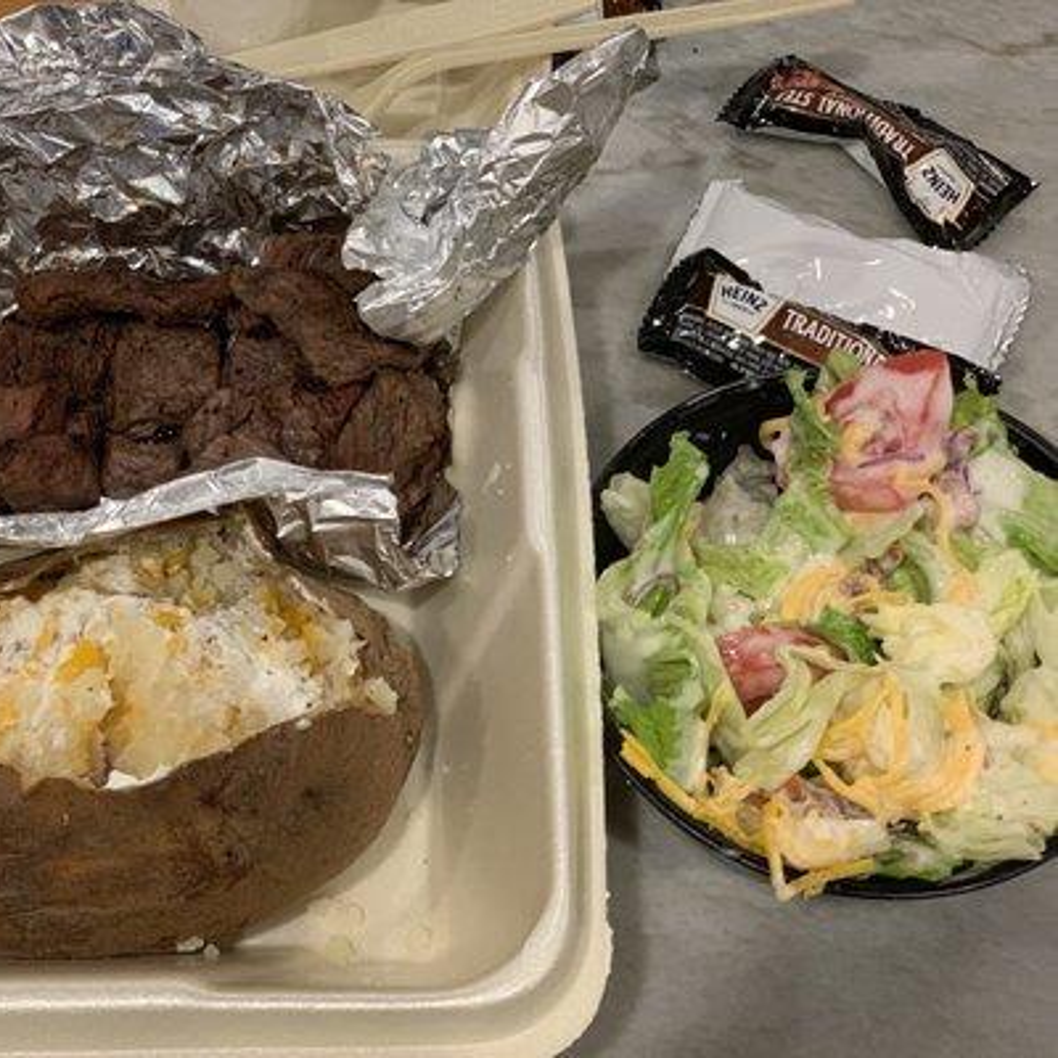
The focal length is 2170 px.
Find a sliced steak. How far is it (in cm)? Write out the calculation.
Location: (120, 294)
Endpoints: (17, 294), (228, 297)
Apparent span = sqrt((228 - 17)^2 + (297 - 294)^2) = 211 px
Real span: about 4.9 cm
Distance from the camera = focal length * real span / apparent span = 2170 * 4.9 / 211 = 50.4 cm
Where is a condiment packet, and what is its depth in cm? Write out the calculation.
Location: (757, 326)
Endpoints: (649, 310), (998, 379)
Apparent span = sqrt((998 - 649)^2 + (379 - 310)^2) = 356 px
Real span: about 8.9 cm
Distance from the camera = focal length * real span / apparent span = 2170 * 8.9 / 356 = 54.2 cm
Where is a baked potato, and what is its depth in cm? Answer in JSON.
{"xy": [96, 747], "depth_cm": 43.8}
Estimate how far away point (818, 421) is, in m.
0.483
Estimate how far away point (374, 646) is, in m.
0.465
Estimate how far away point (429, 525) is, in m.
0.497
